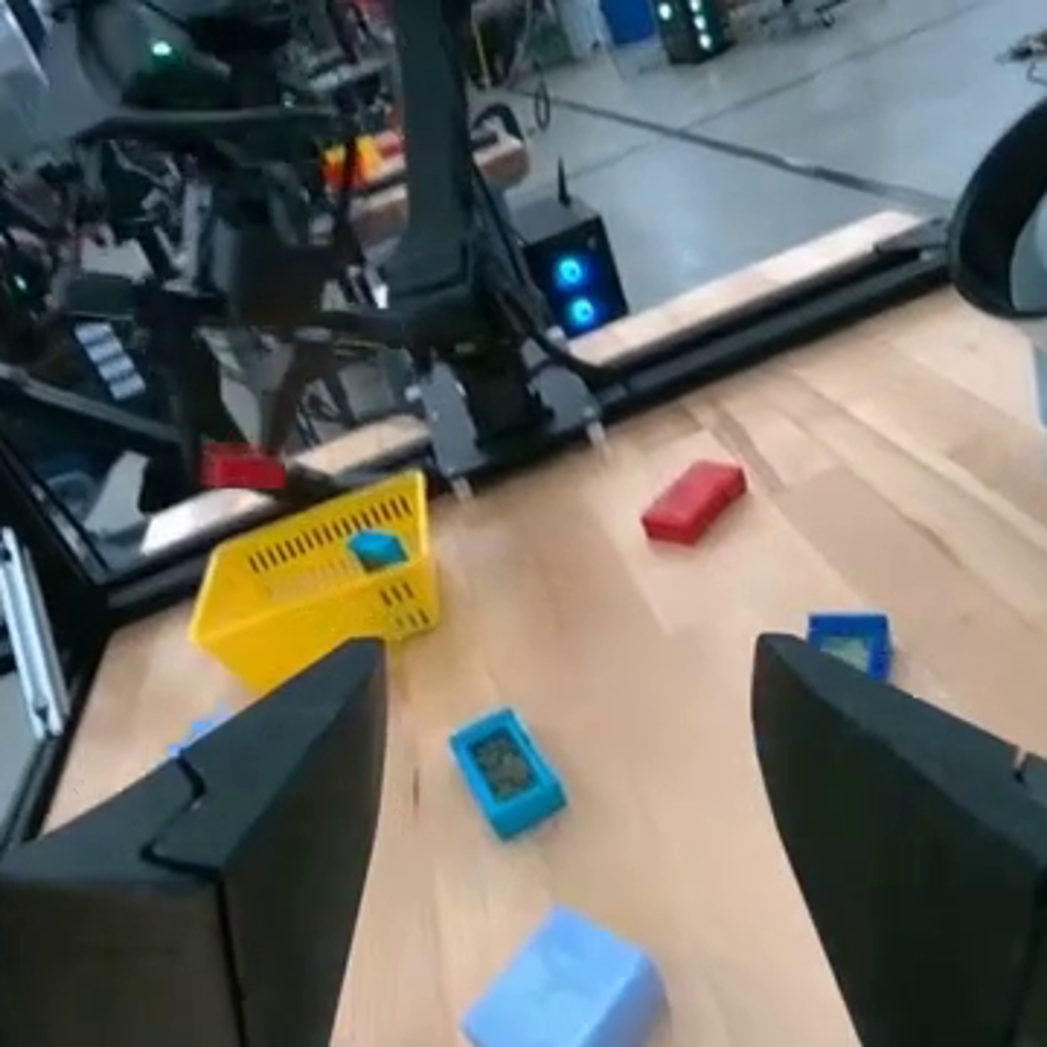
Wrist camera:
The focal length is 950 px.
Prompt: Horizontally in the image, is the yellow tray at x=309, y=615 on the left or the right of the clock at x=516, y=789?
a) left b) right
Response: a

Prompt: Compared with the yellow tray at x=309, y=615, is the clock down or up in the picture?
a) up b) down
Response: b

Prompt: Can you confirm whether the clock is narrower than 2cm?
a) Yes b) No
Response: b

